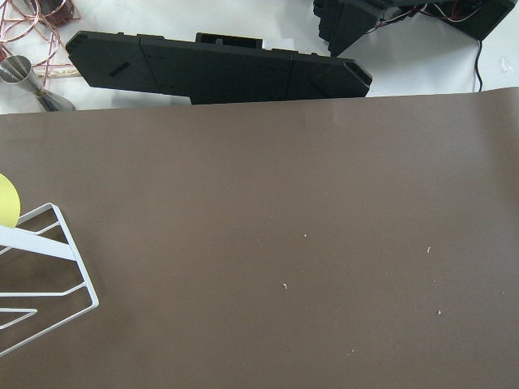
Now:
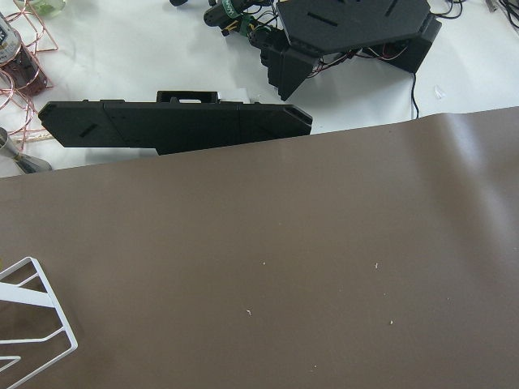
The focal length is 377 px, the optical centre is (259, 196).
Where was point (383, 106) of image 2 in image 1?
[442, 74]
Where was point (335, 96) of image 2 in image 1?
[390, 58]
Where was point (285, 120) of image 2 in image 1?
[342, 77]
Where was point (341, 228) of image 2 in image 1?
[393, 205]
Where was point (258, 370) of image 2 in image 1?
[290, 349]
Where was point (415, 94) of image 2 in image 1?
[479, 64]
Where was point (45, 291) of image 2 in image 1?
[65, 242]
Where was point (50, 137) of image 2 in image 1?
[75, 74]
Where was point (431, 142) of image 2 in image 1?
[502, 118]
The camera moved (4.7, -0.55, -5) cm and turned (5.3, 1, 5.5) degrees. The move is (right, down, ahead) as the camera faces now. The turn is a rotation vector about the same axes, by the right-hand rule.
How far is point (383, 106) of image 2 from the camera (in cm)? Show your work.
In image 1: (442, 74)
Lens distortion: small
With the camera's turn undone = (442, 74) rotated by (-5.3, -1, -5.5) degrees = (419, 96)
Shift in x = 419 - 383 = 36 px
Pixels from centre = 419 - 259 = 160 px
Depth = (focal length × move right - pixels from centre × move ahead) / shift = (377 × 4.7 - 160 × (-5)) / 36 = (1771.9 - (-800)) / 36 = 2571.9 / 36 = 71.4 cm
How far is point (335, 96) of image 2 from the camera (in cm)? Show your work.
In image 1: (390, 58)
Lens distortion: small
With the camera's turn undone = (390, 58) rotated by (-5.3, -1, -5.5) degrees = (367, 86)
Shift in x = 367 - 335 = 32 px
Pixels from centre = 367 - 259 = 108 px
Depth = (focal length × move right - pixels from centre × move ahead) / shift = (377 × 4.7 - 108 × (-5)) / 32 = (1771.9 - (-540)) / 32 = 2311.9 / 32 = 72.2 cm
